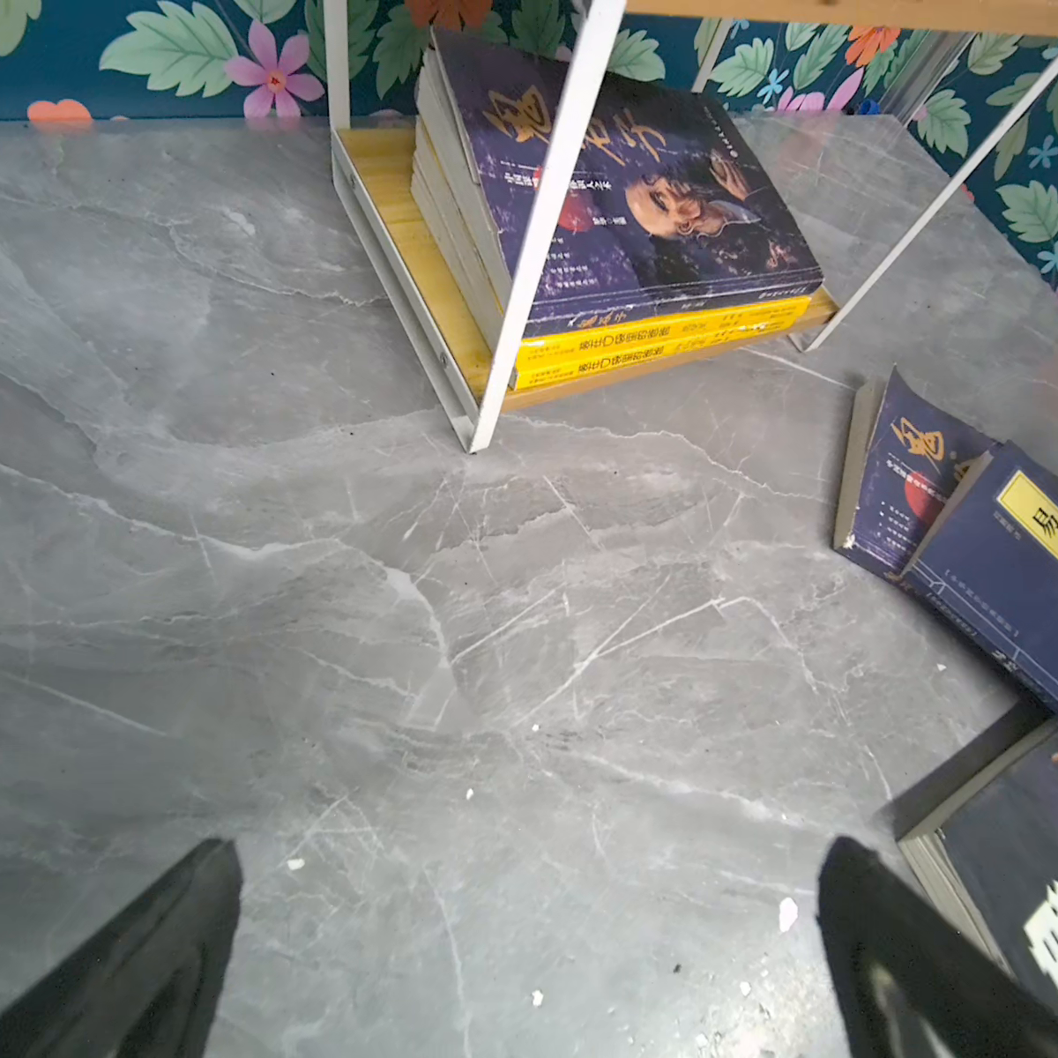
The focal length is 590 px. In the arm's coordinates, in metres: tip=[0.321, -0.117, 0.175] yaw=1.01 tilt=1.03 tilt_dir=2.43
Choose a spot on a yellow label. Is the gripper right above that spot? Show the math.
Yellow label: pixel (1022, 497)
Spot straight below the gripper: (422, 905)
Gap right in the picture ≈ 0.364 m
Gap up in the picture ≈ 0.211 m
Picture right, in the arm's axes = (cos(yaw), sin(yaw)) = (cos(1.01), sin(1.01)) = (0.532, 0.847)
Picture up, in the arm's axes = (-sin(yaw), cos(yaw)) = (-0.847, 0.532)
Move = gap right · picture right + gap up · picture up = 0.364 · (0.532, 0.847) + 0.211 · (-0.847, 0.532) = (0.015, 0.421) m
Target = tip + move = (0.321, -0.117) + (0.015, 0.421) = (0.336, 0.304) m
Distance to move = √(0.015² + 0.421²) = 0.421 m
Lined up (within 0.02 m)? 0.421 ≥ 0.02, so no
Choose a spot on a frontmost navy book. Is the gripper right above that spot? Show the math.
Frontmost navy book: pixel (1039, 582)
Spot straight below the gripper: (422, 905)
Gap right in the picture ≈ 0.359 m
Gap up in the picture ≈ 0.157 m
Picture right, in the arm's axes = (cos(yaw), sin(yaw)) = (cos(1.01), sin(1.01)) = (0.532, 0.847)
Picture up, in the arm's axes = (-sin(yaw), cos(yaw)) = (-0.847, 0.532)
Move = gap right · picture right + gap up · picture up = 0.359 · (0.532, 0.847) + 0.157 · (-0.847, 0.532) = (0.058, 0.388) m
Target = tip + move = (0.321, -0.117) + (0.058, 0.388) = (0.379, 0.271) m
Distance to move = √(0.058² + 0.388²) = 0.392 m
Lined up (within 0.02 m)? 0.392 ≥ 0.02, so no
